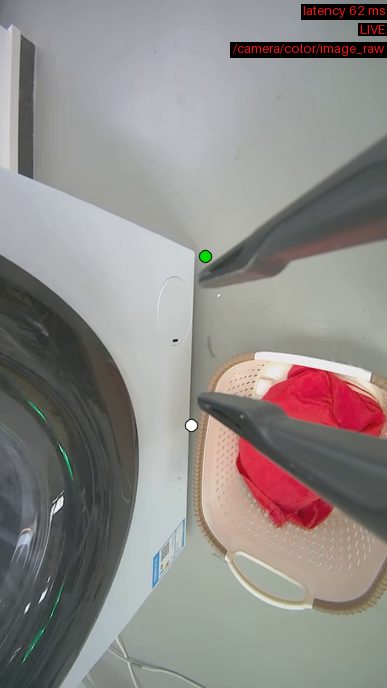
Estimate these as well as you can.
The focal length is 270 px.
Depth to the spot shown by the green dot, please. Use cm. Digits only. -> 49.1
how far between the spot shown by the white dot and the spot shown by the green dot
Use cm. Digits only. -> 33.0
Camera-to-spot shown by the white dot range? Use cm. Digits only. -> 54.2
